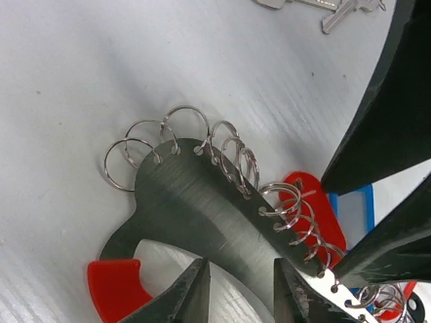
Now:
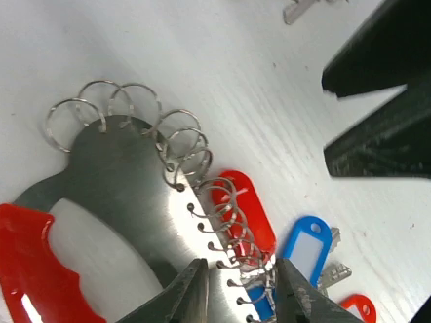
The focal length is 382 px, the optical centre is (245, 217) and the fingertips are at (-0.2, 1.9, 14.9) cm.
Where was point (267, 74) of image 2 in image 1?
[306, 83]
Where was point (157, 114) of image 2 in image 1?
[205, 129]
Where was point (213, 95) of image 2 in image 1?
[252, 104]
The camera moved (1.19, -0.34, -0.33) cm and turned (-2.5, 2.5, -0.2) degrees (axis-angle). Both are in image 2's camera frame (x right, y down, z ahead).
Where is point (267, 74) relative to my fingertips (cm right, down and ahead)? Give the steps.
Same point in image 1: (306, 83)
Lens distortion: small
Corrected for the turn = (306, 83) rotated by (2.5, -2.5, 0.2) degrees = (290, 65)
Parallax in x = 290 - 267 = 23 px
Pixels from centre = 290 - 245 = 45 px
Depth = (focal length · move right - pixels from centre · move ahead) / parallax = (382 · 1.19 - 45 · (-0.33)) / 23 = (454.58 - (-14.85)) / 23 = 469.43 / 23 = 20.4 cm
Right of the camera = (x - centre x) · depth / focal length = (267 - 245) · 20.4 / 382 = 1.2 cm
Down from the camera = (y - centre y) · depth / focal length = (74 - 217) · 20.4 / 382 = -7.6 cm
Offset = (right, down, depth) - fingertips = (1.2, -7.6, 20.4) - (-0.2, 1.9, 14.9) = (1.4, -9.5, 5.5) cm
Between the fingers? no
